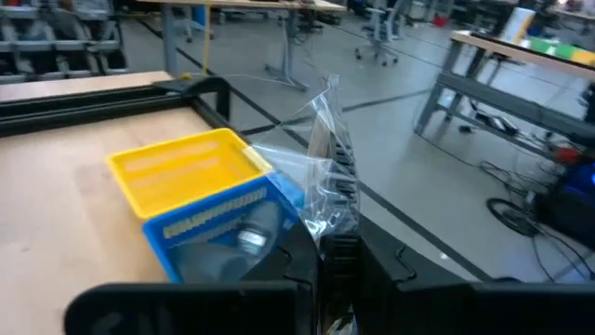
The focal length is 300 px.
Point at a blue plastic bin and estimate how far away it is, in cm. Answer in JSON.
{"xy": [205, 221], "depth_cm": 30.6}
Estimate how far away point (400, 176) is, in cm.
204.3
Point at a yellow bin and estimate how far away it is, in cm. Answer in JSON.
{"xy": [177, 171], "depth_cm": 38.6}
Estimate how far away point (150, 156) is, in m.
0.354
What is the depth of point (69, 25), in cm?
163.7
